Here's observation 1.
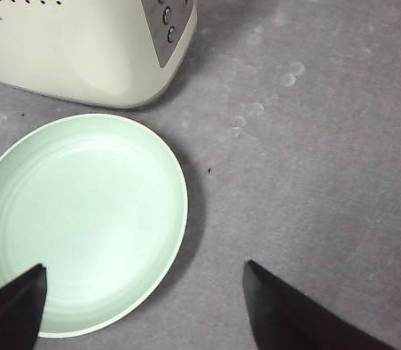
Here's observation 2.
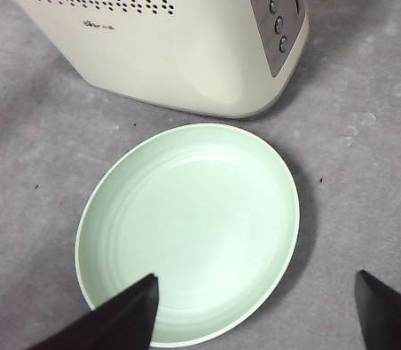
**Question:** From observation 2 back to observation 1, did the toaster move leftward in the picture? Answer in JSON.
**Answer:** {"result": "yes"}

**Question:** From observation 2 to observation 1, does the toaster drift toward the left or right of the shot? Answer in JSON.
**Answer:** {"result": "left"}

